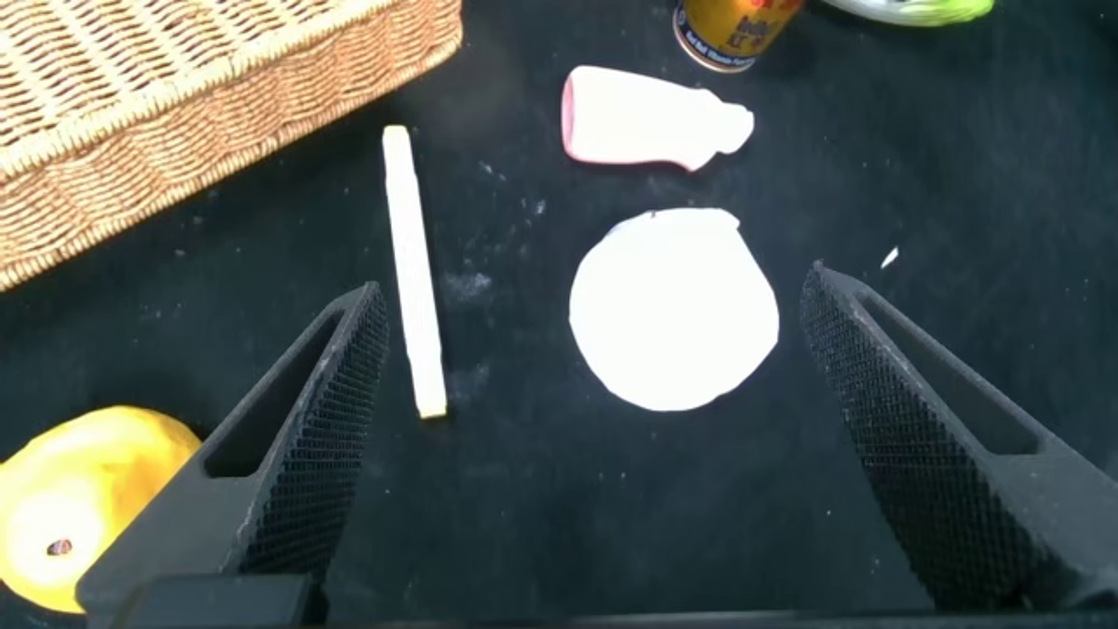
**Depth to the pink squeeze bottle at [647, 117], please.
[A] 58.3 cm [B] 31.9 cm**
B

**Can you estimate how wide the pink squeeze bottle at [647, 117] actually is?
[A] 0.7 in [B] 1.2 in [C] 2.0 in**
C

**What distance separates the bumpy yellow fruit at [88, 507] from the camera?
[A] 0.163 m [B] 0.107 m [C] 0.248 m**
A

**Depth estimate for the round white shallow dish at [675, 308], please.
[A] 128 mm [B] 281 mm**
B

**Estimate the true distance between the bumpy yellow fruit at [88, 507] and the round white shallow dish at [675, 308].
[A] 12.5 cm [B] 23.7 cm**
B

